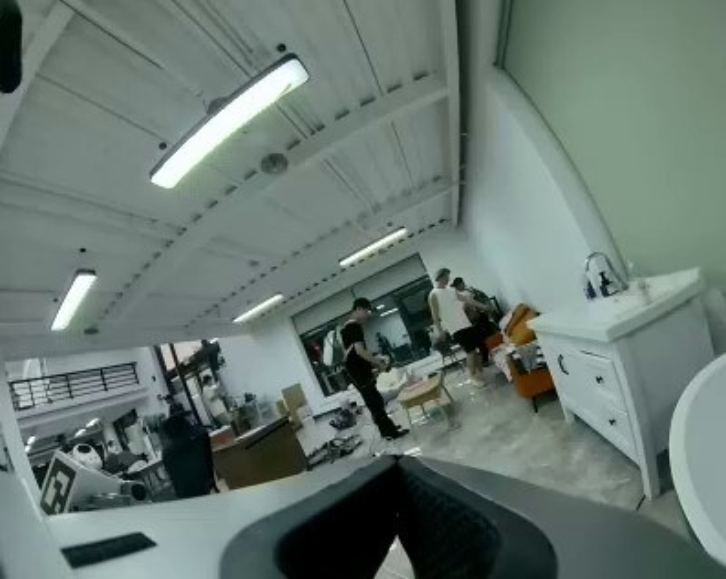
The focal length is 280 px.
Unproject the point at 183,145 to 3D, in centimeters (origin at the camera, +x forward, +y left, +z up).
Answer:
(146.0, 107.3, 86.6)

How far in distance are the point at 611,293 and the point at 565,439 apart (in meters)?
0.964

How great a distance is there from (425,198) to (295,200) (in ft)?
6.113

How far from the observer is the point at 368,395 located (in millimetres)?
2861

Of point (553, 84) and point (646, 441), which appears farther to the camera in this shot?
point (553, 84)

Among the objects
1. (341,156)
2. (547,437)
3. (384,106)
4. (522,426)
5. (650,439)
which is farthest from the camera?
(341,156)

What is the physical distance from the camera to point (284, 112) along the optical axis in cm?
194.6

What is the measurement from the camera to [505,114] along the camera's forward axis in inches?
65.20

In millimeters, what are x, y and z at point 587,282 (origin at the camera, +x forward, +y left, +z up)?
(1356, -1356, 79)

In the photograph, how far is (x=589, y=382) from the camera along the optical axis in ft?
3.195

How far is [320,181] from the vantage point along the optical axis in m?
2.963

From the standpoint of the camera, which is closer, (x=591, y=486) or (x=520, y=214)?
(x=591, y=486)

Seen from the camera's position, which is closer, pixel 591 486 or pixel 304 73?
pixel 591 486

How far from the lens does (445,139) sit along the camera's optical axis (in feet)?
9.723

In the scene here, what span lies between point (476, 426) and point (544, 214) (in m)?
1.918

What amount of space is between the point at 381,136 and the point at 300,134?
813 millimetres

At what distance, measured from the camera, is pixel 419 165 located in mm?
3359

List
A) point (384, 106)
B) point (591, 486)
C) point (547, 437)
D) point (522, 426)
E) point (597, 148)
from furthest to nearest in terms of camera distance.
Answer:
point (384, 106) → point (522, 426) → point (547, 437) → point (597, 148) → point (591, 486)

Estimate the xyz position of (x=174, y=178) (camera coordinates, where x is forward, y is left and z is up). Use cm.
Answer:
(164.9, 124.9, 75.0)

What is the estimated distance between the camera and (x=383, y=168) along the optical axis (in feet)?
10.370

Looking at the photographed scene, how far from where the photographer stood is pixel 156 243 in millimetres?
2579

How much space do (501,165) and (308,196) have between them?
205.1 cm

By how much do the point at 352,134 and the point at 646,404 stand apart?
254.0 cm
